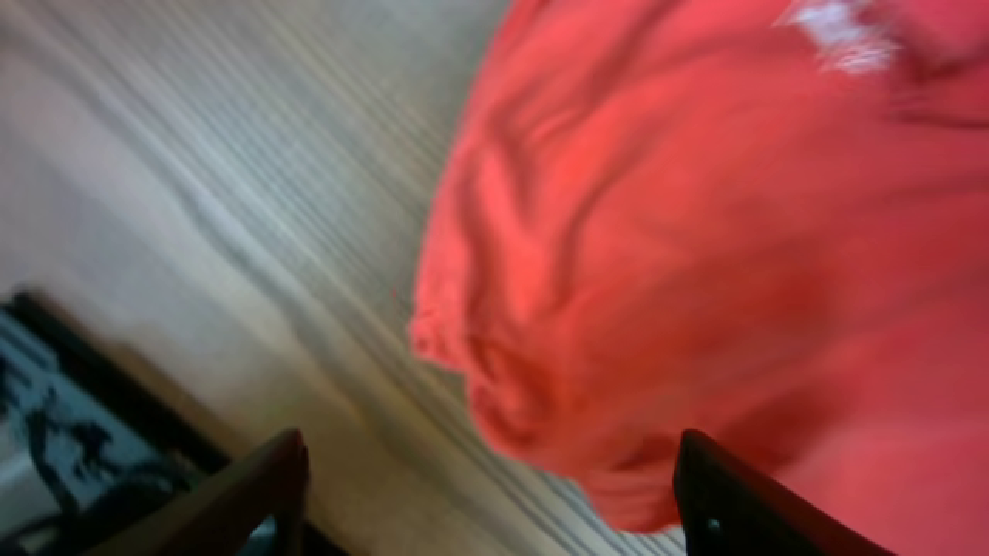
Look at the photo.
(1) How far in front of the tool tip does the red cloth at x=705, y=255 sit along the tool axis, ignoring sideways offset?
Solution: 12.6cm
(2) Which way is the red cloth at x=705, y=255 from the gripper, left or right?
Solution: right
